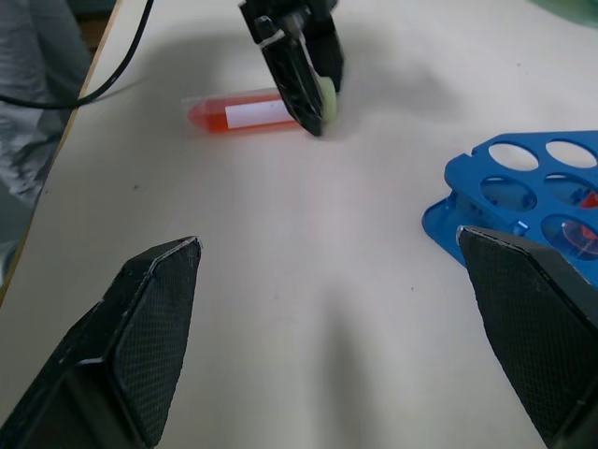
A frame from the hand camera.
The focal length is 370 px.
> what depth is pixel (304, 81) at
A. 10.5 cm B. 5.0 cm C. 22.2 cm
C.
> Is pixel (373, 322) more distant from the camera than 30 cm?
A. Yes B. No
B.
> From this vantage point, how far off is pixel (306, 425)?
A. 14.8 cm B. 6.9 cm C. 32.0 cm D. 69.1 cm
A.
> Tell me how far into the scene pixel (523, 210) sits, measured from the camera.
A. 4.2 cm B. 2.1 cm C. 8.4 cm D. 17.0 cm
D.
